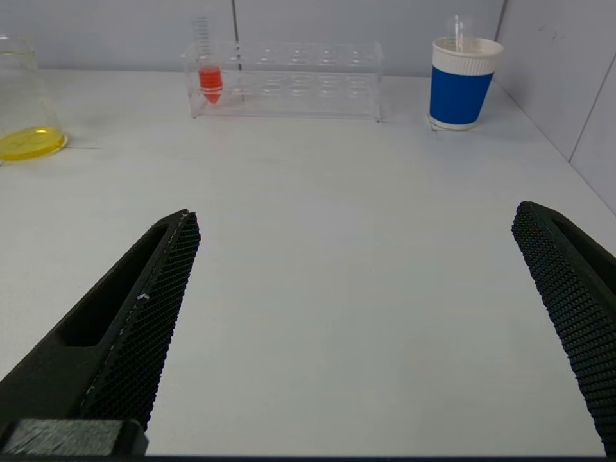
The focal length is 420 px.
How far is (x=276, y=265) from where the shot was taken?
0.31 m

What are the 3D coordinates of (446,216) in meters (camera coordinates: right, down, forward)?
(0.120, -0.012, 0.357)

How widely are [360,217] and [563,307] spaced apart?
0.26 metres

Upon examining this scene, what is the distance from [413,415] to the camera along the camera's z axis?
217 mm

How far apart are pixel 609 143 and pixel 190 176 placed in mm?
393

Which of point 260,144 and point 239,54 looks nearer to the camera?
point 260,144

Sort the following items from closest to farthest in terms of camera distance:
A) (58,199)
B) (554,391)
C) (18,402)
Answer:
(18,402) → (554,391) → (58,199)

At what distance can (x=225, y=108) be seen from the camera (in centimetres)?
53.5

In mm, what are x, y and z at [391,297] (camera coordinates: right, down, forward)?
(57, 46, 284)

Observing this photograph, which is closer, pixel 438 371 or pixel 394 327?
pixel 438 371

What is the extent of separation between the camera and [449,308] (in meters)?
0.28

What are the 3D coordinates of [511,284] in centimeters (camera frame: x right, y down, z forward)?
(14.5, 3.8, 29.1)

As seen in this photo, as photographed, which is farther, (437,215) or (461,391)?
(437,215)

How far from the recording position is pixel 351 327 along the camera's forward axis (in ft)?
0.86

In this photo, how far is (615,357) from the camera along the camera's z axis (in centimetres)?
7.8

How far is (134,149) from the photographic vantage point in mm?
458

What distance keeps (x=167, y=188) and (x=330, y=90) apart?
0.28 meters

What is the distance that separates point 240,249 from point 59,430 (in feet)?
0.87

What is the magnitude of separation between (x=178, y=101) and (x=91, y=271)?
329mm

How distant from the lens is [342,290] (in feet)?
0.95

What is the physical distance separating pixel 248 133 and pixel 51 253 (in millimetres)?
245

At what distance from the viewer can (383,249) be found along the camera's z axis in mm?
324

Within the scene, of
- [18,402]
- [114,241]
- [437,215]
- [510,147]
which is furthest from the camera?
[510,147]
